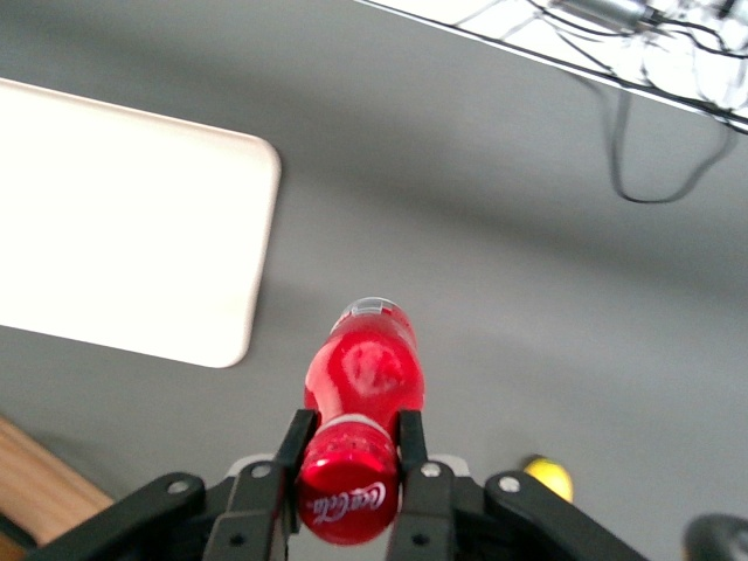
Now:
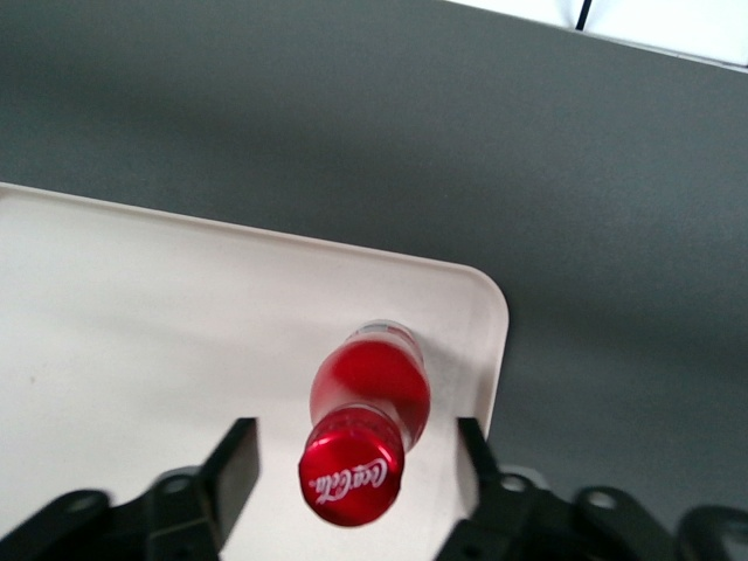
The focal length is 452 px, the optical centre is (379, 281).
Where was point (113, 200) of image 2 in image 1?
[45, 89]
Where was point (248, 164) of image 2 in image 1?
[132, 71]
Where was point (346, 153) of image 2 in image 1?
[194, 67]
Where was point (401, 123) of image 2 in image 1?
[229, 49]
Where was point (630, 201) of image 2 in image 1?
[368, 107]
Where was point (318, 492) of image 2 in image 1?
moved
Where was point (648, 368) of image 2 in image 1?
[374, 209]
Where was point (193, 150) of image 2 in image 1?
[96, 59]
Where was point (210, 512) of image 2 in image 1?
on the gripper
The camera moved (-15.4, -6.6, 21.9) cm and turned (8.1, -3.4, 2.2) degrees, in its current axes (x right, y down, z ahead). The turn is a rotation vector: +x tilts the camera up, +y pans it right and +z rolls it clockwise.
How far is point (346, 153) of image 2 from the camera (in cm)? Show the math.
Match in image 1: (194, 67)
Lens distortion: small
Without the rotation = (194, 67) rotated by (-8.1, 3.4, -2.2) degrees = (227, 151)
Disparity in x = 227 - 346 = -119 px
Pixels from centre = 227 - 379 = -152 px
Depth = (focal length × move right - pixels from centre × move ahead) / disparity = (452 × (-15.4) - (-152) × 21.9) / (-119) = (-6960.8 - (-3328.8)) / (-119) = -3632 / (-119) = 30.5 cm
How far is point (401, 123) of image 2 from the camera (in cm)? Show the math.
Match in image 1: (229, 49)
Lens distortion: small
Without the rotation = (229, 49) rotated by (-8.1, 3.4, -2.2) degrees = (259, 133)
Disparity in x = 259 - 401 = -142 px
Pixels from centre = 259 - 379 = -120 px
Depth = (focal length × move right - pixels from centre × move ahead) / disparity = (452 × (-15.4) - (-120) × 21.9) / (-142) = (-6960.8 - (-2628)) / (-142) = -4332.8 / (-142) = 30.5 cm
